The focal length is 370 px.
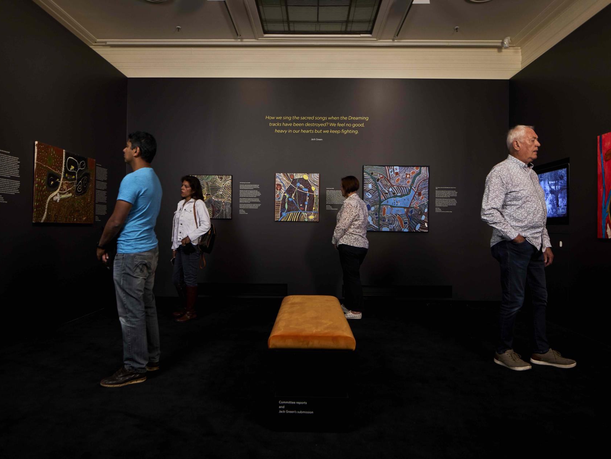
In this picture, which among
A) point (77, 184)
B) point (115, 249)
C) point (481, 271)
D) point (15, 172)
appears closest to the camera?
point (115, 249)

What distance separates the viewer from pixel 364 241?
461 cm

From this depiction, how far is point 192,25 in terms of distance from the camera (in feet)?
17.8

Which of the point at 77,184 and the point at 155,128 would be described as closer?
the point at 77,184

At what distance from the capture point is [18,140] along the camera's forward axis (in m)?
3.76

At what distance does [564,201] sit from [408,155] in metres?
2.17

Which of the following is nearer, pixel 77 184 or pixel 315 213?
pixel 77 184

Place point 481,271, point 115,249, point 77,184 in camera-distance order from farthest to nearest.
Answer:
point 481,271, point 77,184, point 115,249

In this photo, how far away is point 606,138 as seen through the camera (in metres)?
3.90

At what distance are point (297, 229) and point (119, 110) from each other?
10.8ft

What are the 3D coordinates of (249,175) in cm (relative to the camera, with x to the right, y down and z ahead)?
(-89, -86, 581)

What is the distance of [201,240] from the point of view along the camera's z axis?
14.5 ft

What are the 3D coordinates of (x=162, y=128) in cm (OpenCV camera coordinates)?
(-228, -160, 582)

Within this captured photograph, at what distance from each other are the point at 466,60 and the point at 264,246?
4.41 metres

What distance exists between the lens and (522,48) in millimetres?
5806

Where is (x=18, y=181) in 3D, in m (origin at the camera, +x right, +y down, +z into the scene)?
(-2.98, -0.50, 3.80)

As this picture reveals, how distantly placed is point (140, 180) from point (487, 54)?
5810mm

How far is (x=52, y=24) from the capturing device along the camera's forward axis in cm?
420

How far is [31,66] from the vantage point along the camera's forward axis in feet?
12.8

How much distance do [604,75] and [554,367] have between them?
315 centimetres

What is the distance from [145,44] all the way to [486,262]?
6.41 m

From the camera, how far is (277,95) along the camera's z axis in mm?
5827

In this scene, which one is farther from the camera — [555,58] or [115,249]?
[555,58]
